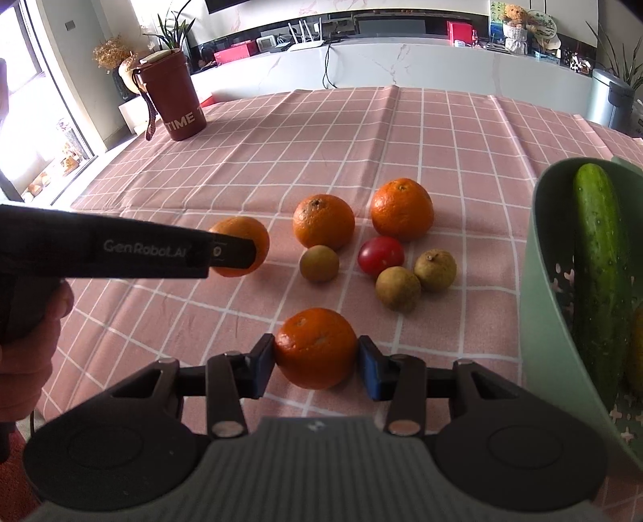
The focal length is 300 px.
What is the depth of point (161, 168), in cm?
38.3
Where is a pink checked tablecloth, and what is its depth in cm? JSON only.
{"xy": [362, 133], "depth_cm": 32.4}
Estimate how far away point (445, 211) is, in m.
0.22
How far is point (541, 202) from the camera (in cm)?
11.4
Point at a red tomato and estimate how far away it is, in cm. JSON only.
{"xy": [380, 255], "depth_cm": 18.1}
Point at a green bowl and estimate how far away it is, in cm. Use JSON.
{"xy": [541, 281], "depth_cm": 8.6}
